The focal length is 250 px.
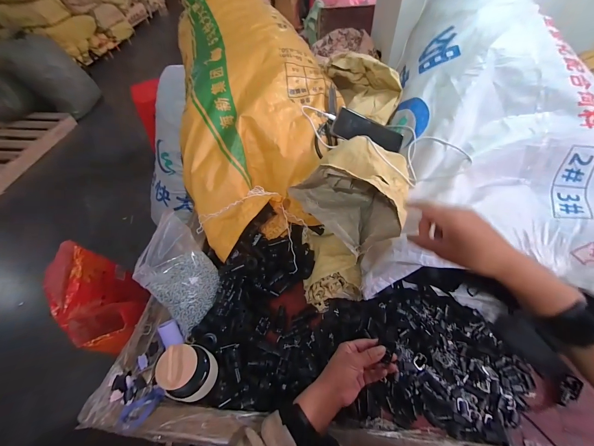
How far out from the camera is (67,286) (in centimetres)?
64.7

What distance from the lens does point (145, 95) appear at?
1553mm

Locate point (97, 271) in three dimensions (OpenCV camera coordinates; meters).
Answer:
(-0.575, 0.139, 0.730)

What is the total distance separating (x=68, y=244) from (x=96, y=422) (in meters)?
0.477

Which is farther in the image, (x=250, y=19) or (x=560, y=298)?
(x=250, y=19)

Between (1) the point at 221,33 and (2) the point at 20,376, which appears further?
(2) the point at 20,376

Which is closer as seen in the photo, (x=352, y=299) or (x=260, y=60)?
(x=352, y=299)

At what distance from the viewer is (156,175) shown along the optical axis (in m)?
1.180

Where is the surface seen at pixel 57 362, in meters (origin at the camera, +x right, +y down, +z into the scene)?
(-1.114, 0.651, 1.181)

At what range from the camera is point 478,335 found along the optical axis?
0.471 metres

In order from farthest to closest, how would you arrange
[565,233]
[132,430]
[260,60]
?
[260,60], [565,233], [132,430]

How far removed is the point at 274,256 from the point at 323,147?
26.5cm

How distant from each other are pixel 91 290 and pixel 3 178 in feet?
6.709

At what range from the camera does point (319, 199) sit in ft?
1.867

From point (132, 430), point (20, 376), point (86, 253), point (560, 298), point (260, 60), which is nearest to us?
point (560, 298)

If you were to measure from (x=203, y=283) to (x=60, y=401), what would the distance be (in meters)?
1.352

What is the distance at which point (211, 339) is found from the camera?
0.453 meters

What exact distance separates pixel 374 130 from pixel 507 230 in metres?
0.326

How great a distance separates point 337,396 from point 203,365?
0.224m

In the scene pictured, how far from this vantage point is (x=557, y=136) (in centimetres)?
47.1

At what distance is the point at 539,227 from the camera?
0.448 meters

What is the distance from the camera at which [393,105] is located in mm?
601

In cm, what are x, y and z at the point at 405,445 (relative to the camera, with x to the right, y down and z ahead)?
(16.5, 33.7, 38.4)
